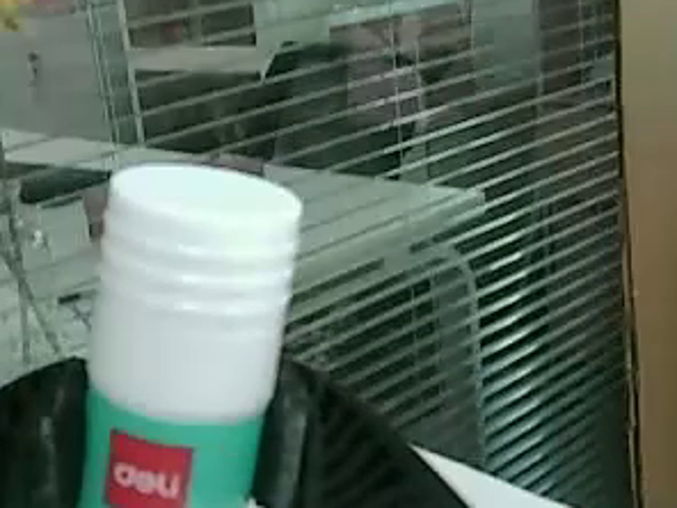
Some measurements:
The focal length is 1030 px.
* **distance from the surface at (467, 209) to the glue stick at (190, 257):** 39.9 inches
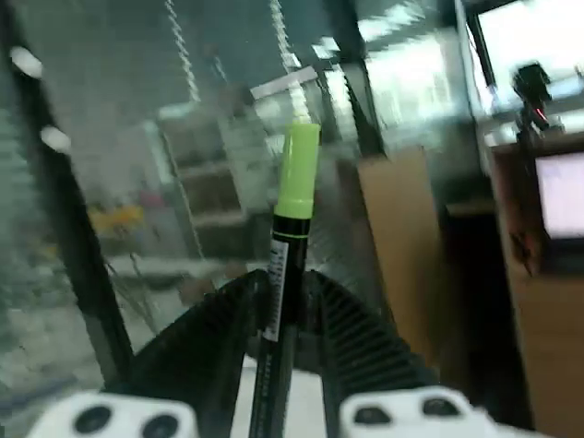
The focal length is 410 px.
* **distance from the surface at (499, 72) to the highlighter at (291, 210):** 97.6 inches
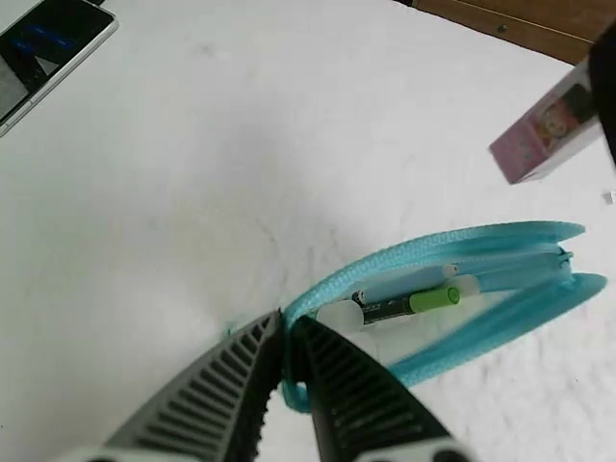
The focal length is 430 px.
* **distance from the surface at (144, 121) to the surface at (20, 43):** 6.6 inches
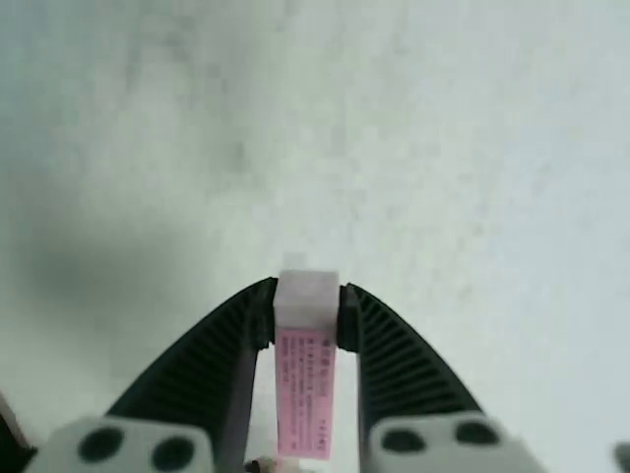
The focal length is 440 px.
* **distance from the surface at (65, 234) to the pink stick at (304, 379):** 6.0 inches
